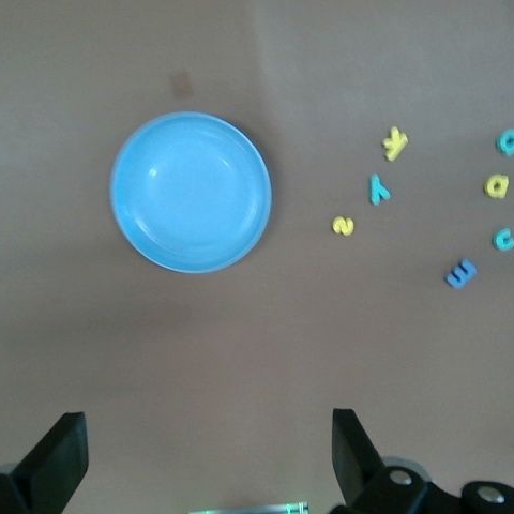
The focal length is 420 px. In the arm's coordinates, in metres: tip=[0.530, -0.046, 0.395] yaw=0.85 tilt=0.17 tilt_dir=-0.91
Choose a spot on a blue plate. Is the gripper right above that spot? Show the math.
Blue plate: at (190, 181)
Where the gripper would land: (239, 233)
Gap right in the image ≈ -0.061 m
Gap up in the image ≈ 0.068 m
Image right, in the arm's axes = (cos(yaw), sin(yaw)) = (cos(0.85), sin(0.85)) = (0.660, 0.751)
Image up, in the arm's axes = (-sin(yaw), cos(yaw)) = (-0.751, 0.660)
Move = gap right · image right + gap up · image up = -0.061 · (0.660, 0.751) + 0.068 · (-0.751, 0.660) = (-0.091, -0.001) m
New position = tip + move = (0.530, -0.046) + (-0.091, -0.001) = (0.439, -0.047) m
Length of the move = √((-0.091)² + (-0.001)²) = 0.091 m
Lined up (within 0.02 m)? 0.091 ≥ 0.02, so no
